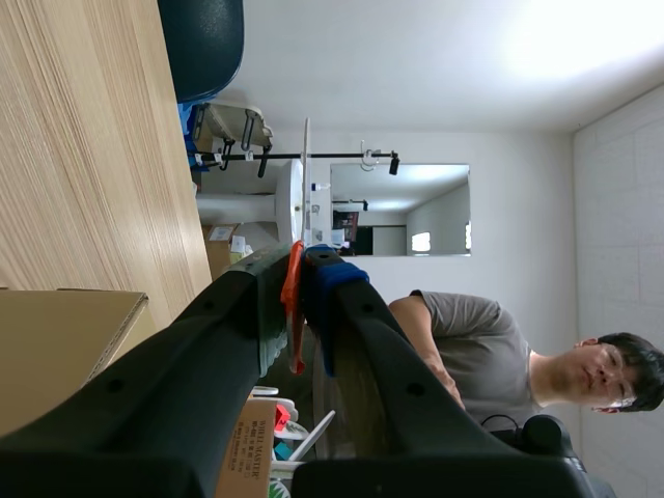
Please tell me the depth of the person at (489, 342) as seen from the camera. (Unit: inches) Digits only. 38
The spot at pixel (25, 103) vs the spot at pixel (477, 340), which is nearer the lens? spot at pixel (25, 103)
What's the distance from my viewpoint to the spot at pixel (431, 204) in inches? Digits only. 105
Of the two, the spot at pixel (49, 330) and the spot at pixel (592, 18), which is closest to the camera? spot at pixel (49, 330)
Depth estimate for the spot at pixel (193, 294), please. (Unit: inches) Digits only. 21
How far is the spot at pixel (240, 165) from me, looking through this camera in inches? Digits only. 93
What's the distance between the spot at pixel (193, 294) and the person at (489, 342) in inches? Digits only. 28
